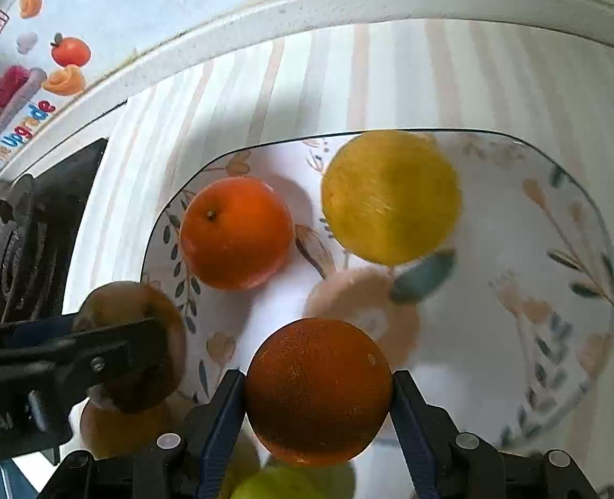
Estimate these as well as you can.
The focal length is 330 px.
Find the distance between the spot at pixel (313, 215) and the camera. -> The camera is 192 millimetres from the spot at pixel (313, 215).
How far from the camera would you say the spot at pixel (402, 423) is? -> That's 89 millimetres.
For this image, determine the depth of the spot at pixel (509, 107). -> Approximately 176 millimetres.
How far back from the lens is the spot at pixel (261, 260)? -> Approximately 160 millimetres.
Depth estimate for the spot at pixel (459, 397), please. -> The depth is 131 millimetres.
